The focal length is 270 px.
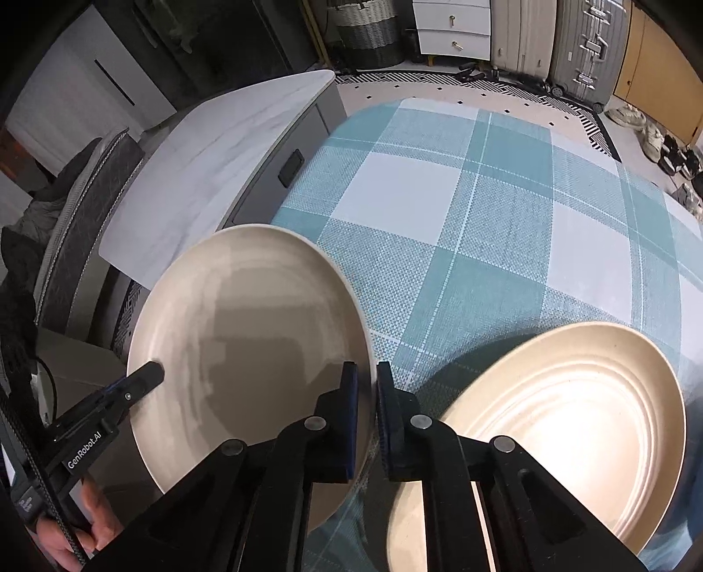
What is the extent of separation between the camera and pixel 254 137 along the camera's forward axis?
38.4 cm

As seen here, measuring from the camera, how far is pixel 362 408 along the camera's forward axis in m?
0.118

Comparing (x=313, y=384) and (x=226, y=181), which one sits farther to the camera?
(x=226, y=181)

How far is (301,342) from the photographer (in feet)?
0.466

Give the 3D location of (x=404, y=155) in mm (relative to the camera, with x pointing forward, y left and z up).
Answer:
(179, -31, 111)

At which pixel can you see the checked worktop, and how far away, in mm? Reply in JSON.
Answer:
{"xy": [483, 211], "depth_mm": 152}

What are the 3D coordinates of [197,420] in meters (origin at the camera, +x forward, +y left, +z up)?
(0.145, 0.111, -0.077)

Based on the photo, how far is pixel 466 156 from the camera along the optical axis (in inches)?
6.65

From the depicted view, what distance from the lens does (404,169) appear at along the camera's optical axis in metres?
0.175

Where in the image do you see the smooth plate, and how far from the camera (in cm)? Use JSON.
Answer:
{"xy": [246, 335], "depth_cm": 15.2}

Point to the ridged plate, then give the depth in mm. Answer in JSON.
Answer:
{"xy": [571, 423], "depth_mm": 104}

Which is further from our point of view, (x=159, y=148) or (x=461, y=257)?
(x=159, y=148)

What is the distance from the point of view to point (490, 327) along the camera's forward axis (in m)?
0.131

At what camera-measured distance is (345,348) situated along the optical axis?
0.438ft

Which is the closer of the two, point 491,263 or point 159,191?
point 491,263

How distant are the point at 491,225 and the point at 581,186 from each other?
3.90 inches

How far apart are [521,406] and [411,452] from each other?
73mm

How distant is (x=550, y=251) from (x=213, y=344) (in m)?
0.222

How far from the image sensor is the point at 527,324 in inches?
5.00

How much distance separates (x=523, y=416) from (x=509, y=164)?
0.559ft
